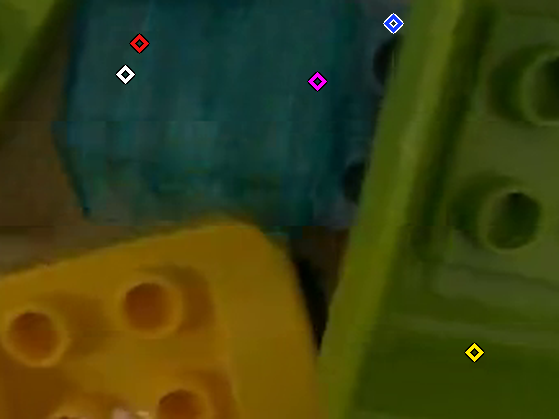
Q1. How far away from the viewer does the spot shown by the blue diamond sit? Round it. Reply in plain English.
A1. Looks like 3 inches.

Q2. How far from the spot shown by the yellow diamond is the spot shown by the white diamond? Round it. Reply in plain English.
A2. That's roughly 2 inches.

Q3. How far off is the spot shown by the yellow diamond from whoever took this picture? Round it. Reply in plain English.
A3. 3 inches.

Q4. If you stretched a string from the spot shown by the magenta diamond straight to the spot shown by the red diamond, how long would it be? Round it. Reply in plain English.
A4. About 1 inch, straight-line.

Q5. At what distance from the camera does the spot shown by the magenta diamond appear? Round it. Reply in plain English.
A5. I'd say 3 inches.

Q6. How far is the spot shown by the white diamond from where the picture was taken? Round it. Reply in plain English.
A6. 3 inches.

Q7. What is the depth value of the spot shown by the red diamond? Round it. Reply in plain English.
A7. It's 3 inches away.

